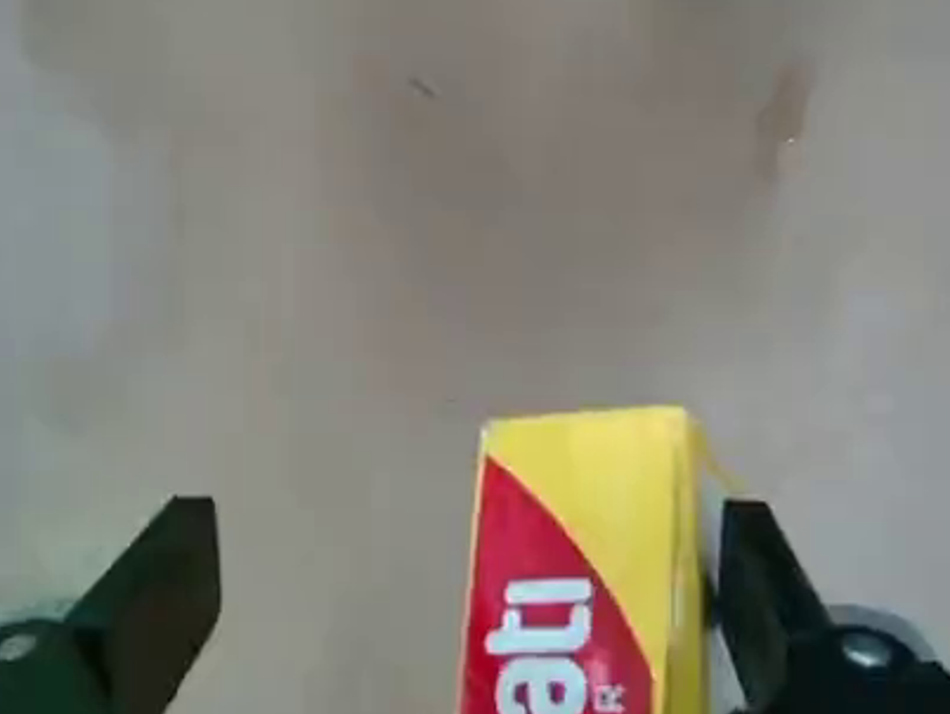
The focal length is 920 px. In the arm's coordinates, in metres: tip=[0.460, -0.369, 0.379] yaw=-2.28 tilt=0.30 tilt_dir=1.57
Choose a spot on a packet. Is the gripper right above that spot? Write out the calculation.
Packet: pixel (577, 589)
Going straight down, the gripper lands at: (675, 102)
Offset right in the picture ≈ 0.022 m (as if seen from straight overhead; perspective puts the point's pixel left of the landing spot)
Offset up in the picture ≈ 0.005 m (as if seen from straight overhead; perspective puts the point's pixel below the landing spot)
Picture right, in the arm's axes = (cos(yaw), sin(yaw)) = (cos(-2.28), sin(-2.28)) = (-0.651, -0.759)
Picture up, in the arm's axes = (-sin(yaw), cos(yaw)) = (0.759, -0.651)
Move = offset right × picture right + offset up × picture up = 0.022 × (-0.651, -0.759) + 0.005 × (0.759, -0.651) = (-0.011, -0.020) m
Goal = tip + move = (0.460, -0.369) + (-0.011, -0.020) = (0.449, -0.389) m
Length of the move = √((-0.011)² + (-0.020)²) = 0.023 m
Lined up (within 0.02 m)? 0.023 ≥ 0.02, so no
